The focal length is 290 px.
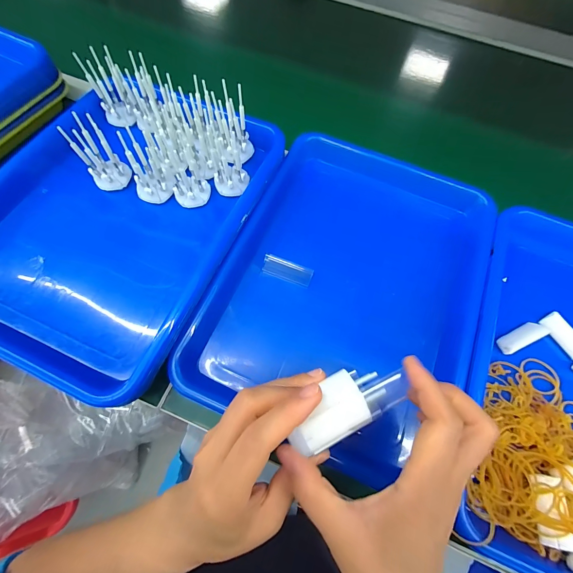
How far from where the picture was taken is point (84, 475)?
640 millimetres

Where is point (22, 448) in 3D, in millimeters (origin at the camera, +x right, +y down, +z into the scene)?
(-511, 314, 569)

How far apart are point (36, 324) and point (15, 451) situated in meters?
0.50

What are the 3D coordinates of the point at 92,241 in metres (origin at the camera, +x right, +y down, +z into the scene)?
(-0.200, -0.046, 0.303)

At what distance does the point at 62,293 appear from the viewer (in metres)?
0.28

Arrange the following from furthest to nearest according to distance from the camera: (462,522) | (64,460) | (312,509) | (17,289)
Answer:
1. (64,460)
2. (17,289)
3. (462,522)
4. (312,509)

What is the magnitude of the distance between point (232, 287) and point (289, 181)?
0.485 ft

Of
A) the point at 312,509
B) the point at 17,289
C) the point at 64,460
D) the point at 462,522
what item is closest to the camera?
the point at 312,509

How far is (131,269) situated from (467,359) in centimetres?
33.2

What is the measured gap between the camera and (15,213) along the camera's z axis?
12.17 inches

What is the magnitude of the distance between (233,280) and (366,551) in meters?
0.23

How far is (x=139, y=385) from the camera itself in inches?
9.18

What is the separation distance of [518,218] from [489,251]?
0.06 m

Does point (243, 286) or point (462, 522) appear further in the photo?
point (243, 286)

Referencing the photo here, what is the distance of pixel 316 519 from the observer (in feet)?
0.55

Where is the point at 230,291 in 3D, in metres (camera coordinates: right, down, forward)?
(-0.058, 0.005, 0.302)

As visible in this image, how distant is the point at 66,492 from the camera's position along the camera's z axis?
0.61 m

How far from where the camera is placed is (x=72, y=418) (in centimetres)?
62.8

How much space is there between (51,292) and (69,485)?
578 mm

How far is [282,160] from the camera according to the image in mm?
343

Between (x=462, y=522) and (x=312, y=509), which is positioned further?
(x=462, y=522)

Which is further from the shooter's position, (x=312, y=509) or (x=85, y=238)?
(x=85, y=238)

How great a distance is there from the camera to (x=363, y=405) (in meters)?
0.19
